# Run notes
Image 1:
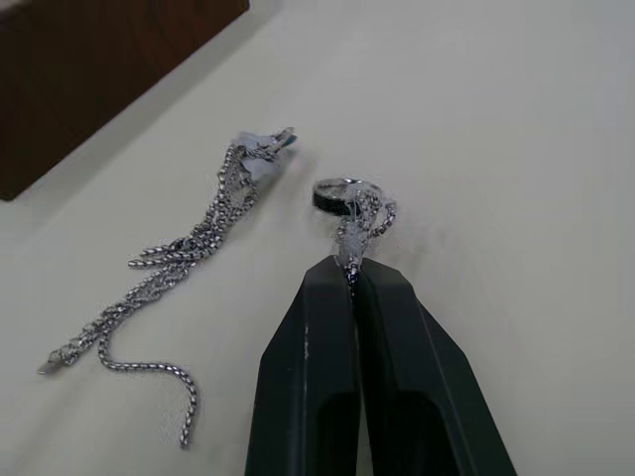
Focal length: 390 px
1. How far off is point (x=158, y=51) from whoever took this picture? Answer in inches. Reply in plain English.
About 7.1 inches from the camera.
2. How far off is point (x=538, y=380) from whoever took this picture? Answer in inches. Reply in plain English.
Approximately 3.5 inches.
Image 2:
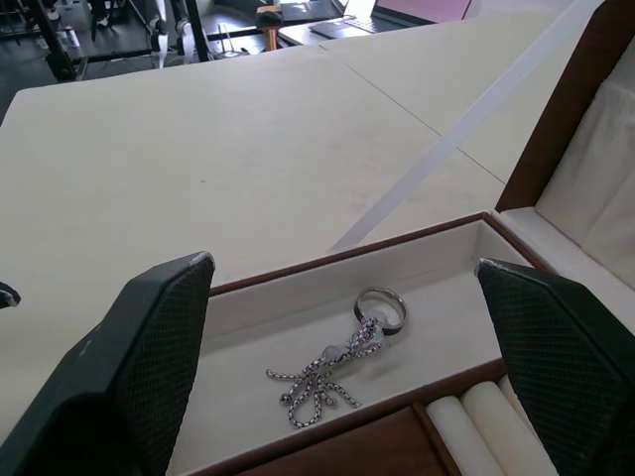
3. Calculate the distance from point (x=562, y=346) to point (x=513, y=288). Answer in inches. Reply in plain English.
Looks like 0.8 inches.
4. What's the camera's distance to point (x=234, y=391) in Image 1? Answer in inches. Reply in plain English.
3.7 inches, roughly.
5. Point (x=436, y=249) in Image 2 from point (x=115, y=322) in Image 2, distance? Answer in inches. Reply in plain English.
It's about 5.5 inches.
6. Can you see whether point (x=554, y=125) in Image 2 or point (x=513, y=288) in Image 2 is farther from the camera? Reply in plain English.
That's point (x=554, y=125) in Image 2.
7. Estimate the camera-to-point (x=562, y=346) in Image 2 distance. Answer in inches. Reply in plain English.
It's about 2.7 inches away.
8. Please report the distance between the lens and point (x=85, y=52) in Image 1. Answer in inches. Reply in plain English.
Somewhere near 5.9 inches.
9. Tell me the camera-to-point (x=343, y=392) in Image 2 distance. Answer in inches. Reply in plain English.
Depth: 5.7 inches.
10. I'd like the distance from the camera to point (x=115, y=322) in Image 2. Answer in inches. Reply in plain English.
I'd say 2.5 inches.
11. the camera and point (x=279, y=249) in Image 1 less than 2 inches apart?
nope
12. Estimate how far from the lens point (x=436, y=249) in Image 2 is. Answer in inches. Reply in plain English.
The camera is 6.8 inches from point (x=436, y=249) in Image 2.
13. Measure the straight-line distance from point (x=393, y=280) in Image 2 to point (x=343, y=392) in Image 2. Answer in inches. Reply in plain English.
2.1 inches
